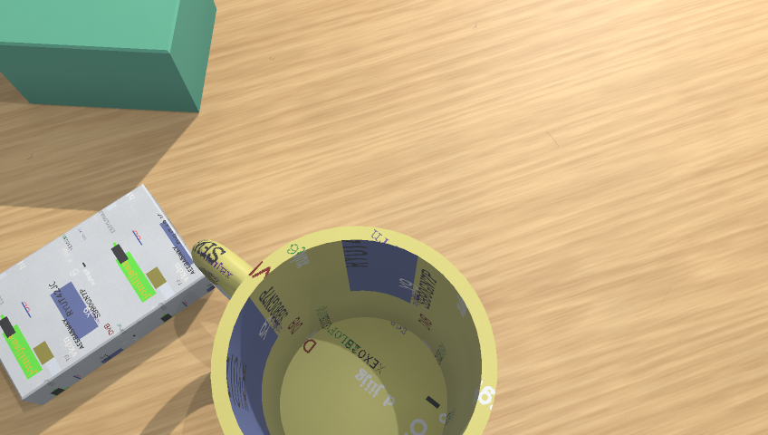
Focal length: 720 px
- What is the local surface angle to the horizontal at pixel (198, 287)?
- approximately 90 degrees
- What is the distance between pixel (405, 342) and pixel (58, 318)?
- approximately 15.0 cm
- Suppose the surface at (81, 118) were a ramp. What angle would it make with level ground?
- approximately 0 degrees
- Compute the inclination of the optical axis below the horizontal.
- approximately 70 degrees
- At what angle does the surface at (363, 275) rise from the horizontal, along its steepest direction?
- approximately 89 degrees
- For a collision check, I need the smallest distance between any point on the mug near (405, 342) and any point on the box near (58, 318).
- approximately 1.9 cm
